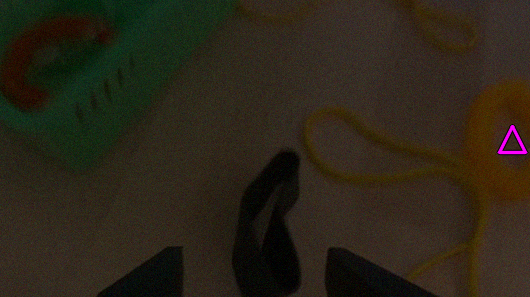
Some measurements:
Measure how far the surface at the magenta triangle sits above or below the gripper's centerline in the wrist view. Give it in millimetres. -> 15 up
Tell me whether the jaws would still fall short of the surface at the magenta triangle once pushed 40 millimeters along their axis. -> yes
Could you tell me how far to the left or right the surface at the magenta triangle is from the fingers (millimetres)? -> 127 right
